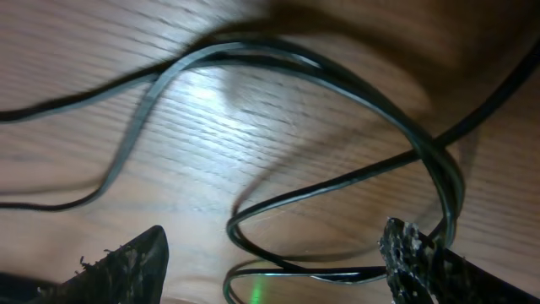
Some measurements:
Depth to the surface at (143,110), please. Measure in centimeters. 12.3 cm
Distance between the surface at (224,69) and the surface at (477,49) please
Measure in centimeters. 8.9 cm
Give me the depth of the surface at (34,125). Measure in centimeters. 13.7 cm
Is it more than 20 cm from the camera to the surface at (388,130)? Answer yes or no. no
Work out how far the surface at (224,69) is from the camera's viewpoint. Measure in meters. 0.106 m
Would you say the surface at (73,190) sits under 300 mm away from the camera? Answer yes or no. yes
